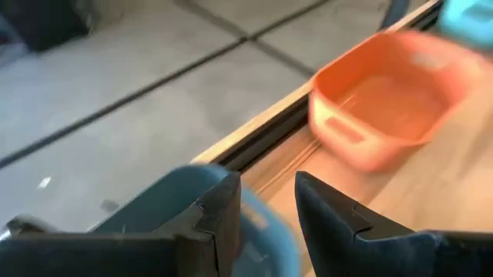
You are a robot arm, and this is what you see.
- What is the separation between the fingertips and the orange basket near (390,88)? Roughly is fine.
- Distance is 0.25 m.
